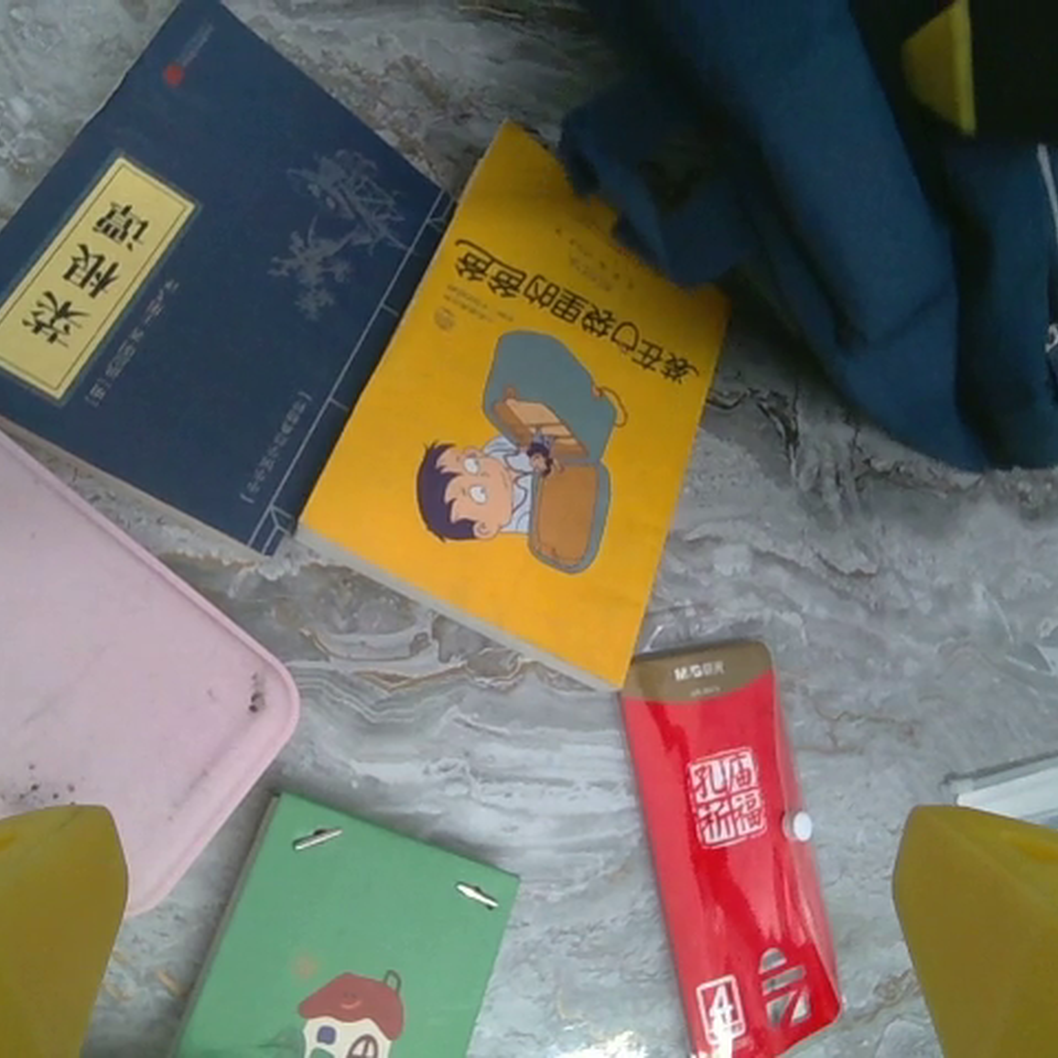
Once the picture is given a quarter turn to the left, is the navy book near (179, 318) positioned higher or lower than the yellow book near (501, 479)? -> lower
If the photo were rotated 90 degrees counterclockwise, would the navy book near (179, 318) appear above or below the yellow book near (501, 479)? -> below
